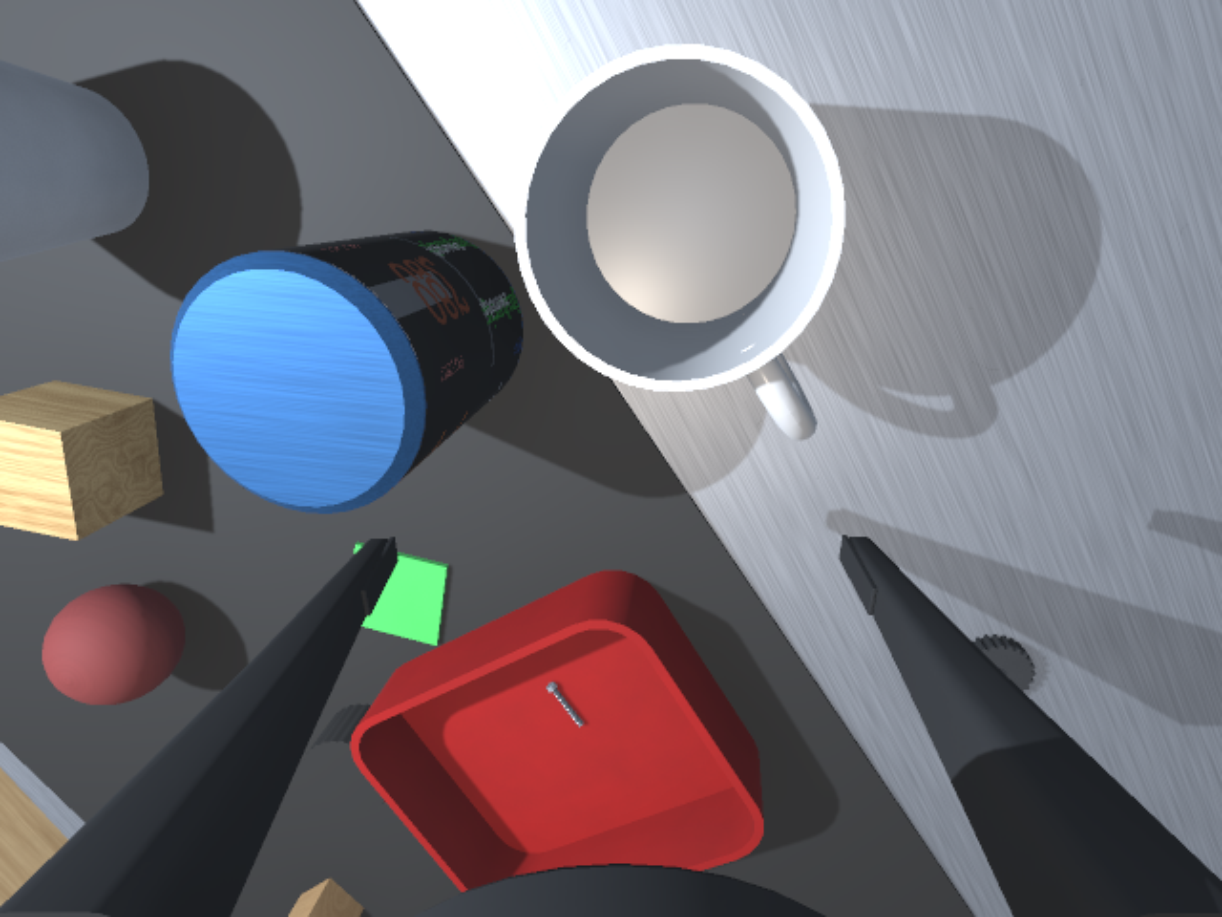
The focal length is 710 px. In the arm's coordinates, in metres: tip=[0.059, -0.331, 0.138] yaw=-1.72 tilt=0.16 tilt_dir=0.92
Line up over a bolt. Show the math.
Bolt: at (562, 700)
Going straight down, the gripper lands at: (659, 402)
Gap right in the image ≈ -0.044 m
Gap up in the image ≈ -0.148 m
Image right, in the arm's axes = (cos(yaw), sin(yaw)) = (cos(-1.72), sin(-1.72)) = (-0.149, -0.989)
Image up, in the arm's axes = (-sin(yaw), cos(yaw)) = (0.989, -0.149)
Move = gap right × image right + gap up × image up = -0.044 × (-0.149, -0.989) + (-0.148) × (0.989, -0.149) = (-0.140, 0.066) m
Goal = tip + move = (0.059, -0.331) + (-0.140, 0.066) = (-0.081, -0.265) m
Distance to move = √((-0.140)² + 0.066²) = 0.155 m
Lined up before moving (within 0.02 m)? 0.155 ≥ 0.02, so no
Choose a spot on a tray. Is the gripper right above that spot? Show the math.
Tray: at (550, 772)
Going straight down, the gripper lands at: (659, 402)
Gap right in the image ≈ -0.053 m
Gap up in the image ≈ -0.198 m
Image right, in the arm's axes = (cos(yaw), sin(yaw)) = (cos(-1.72), sin(-1.72)) = (-0.149, -0.989)
Image up, in the arm's axes = (-sin(yaw), cos(yaw)) = (0.989, -0.149)
Move = gap right × image right + gap up × image up = -0.053 × (-0.149, -0.989) + (-0.198) × (0.989, -0.149) = (-0.188, 0.082) m
Goal = tip + move = (0.059, -0.331) + (-0.188, 0.082) = (-0.129, -0.249) m
Distance to move = √((-0.188)² + 0.082²) = 0.205 m
Lined up (within 0.02 m)? 0.205 ≥ 0.02, so no
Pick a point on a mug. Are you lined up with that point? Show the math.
Mug: at (682, 224)
Going straight down, the gripper lands at: (659, 402)
Gap right in the image ≈ 0.008 m
Gap up in the image ≈ 0.070 m
Image right, in the arm's axes = (cos(yaw), sin(yaw)) = (cos(-1.72), sin(-1.72)) = (-0.149, -0.989)
Image up, in the arm's axes = (-sin(yaw), cos(yaw)) = (0.989, -0.149)
Move = gap right × image right + gap up × image up = 0.008 × (-0.149, -0.989) + 0.070 × (0.989, -0.149) = (0.068, -0.018) m
Goal = tip + move = (0.059, -0.331) + (0.068, -0.018) = (0.127, -0.349) m
Distance to move = √(0.068² + (-0.018)²) = 0.070 m
Lined up (within 0.02 m)? 0.070 ≥ 0.02, so no
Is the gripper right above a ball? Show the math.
Ball: at (113, 644)
Going straight down, the gripper lands at: (659, 402)
Gap right in the image ≈ -0.242 m
Gap up in the image ≈ -0.107 m
Image right, in the arm's axes = (cos(yaw), sin(yaw)) = (cos(-1.72), sin(-1.72)) = (-0.149, -0.989)
Image up, in the arm's axes = (-sin(yaw), cos(yaw)) = (0.989, -0.149)
Move = gap right × image right + gap up × image up = -0.242 × (-0.149, -0.989) + (-0.107) × (0.989, -0.149) = (-0.070, 0.255) m
Goal = tip + move = (0.059, -0.331) + (-0.070, 0.255) = (-0.011, -0.076) m
Distance to move = √((-0.070)² + 0.255²) = 0.264 m
Lined up (within 0.02 m)? 0.264 ≥ 0.02, so no
